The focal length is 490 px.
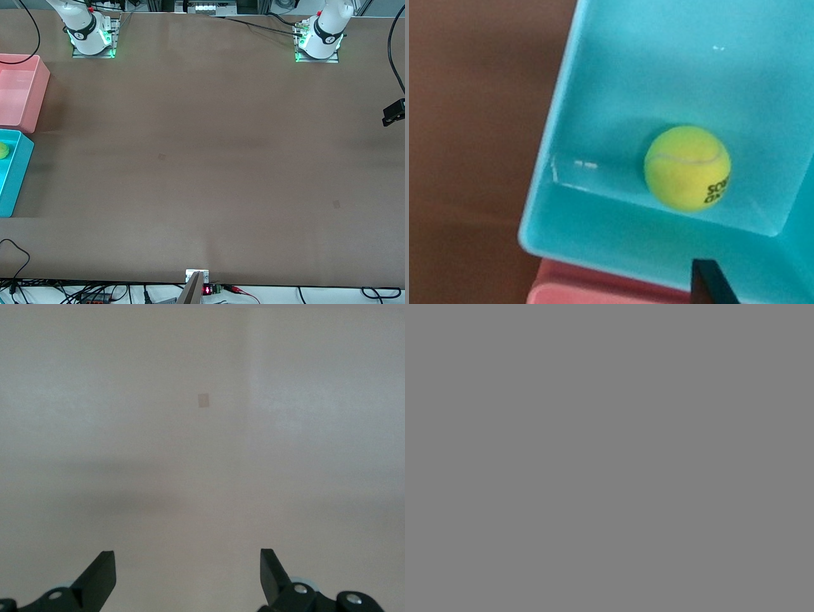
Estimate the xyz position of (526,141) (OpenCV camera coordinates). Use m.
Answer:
(-0.073, -0.010, 0.415)

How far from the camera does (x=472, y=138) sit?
1.352 feet

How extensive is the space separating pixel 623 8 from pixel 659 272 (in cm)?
20.4

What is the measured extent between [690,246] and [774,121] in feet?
0.425

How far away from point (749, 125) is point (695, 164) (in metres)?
0.085

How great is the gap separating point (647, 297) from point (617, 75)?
173 millimetres

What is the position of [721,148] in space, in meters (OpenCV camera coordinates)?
(0.085, -0.004, 0.383)

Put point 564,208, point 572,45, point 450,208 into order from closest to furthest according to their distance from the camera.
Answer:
point 572,45 < point 564,208 < point 450,208

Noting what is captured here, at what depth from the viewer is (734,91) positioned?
1.352ft

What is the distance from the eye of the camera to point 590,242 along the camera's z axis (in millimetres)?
372

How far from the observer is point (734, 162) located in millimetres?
434

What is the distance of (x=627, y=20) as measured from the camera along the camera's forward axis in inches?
15.20

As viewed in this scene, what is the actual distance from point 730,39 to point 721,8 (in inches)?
1.06

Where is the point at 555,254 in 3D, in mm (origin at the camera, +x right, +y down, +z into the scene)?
(-40, 71, 345)

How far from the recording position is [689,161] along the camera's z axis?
369 mm

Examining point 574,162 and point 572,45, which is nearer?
point 572,45

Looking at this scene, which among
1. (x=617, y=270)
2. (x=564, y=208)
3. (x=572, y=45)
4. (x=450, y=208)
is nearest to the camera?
(x=572, y=45)

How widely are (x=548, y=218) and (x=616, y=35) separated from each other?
0.155 meters

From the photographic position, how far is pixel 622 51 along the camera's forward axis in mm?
394

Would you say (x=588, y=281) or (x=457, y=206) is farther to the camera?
(x=457, y=206)

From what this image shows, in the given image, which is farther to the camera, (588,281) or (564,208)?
(564,208)

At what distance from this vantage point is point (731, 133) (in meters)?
0.425

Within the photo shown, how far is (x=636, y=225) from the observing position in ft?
1.350
